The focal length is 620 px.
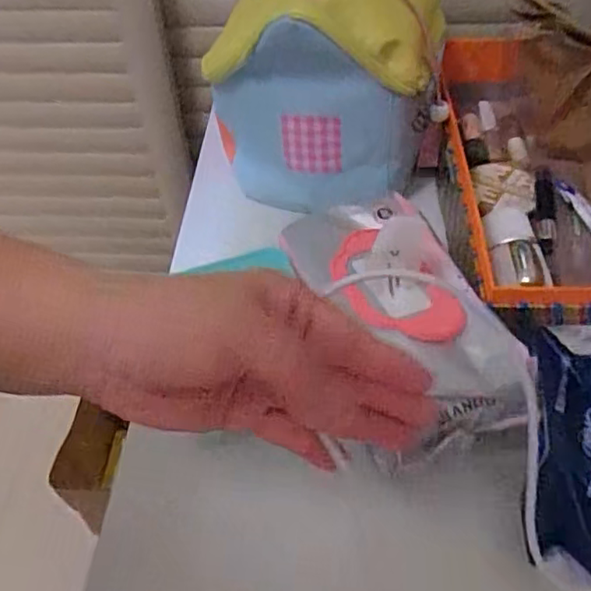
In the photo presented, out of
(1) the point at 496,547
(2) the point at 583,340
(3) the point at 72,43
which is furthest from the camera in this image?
(3) the point at 72,43

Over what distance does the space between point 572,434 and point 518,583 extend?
93 millimetres

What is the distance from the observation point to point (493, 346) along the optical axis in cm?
37.4

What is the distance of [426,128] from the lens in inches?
20.90

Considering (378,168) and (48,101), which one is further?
(48,101)

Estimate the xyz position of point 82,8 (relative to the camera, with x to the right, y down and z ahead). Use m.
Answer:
(-0.254, -0.343, 0.722)

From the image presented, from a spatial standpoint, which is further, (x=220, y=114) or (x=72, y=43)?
(x=72, y=43)

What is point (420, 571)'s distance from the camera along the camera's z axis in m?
0.36

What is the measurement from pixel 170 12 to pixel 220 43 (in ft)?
0.24

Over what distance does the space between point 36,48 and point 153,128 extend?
17.5cm

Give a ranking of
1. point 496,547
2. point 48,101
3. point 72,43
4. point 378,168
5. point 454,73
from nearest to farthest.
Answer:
point 496,547 → point 378,168 → point 454,73 → point 72,43 → point 48,101

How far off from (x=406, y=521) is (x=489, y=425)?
73 millimetres

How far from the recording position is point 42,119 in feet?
2.85

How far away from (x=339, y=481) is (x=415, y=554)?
5.7cm

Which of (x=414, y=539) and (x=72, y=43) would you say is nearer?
(x=414, y=539)

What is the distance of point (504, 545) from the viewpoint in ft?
1.16

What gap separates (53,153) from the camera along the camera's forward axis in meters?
0.91

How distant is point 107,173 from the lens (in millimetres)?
909

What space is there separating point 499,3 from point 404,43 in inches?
15.12

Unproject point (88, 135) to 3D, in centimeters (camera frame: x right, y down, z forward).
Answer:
(-29.4, -22.7, 87.1)

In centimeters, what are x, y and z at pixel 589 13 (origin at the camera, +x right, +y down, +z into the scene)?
(40.6, -38.9, 83.3)

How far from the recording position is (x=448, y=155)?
20.50 inches

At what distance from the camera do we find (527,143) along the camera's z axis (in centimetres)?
59.7
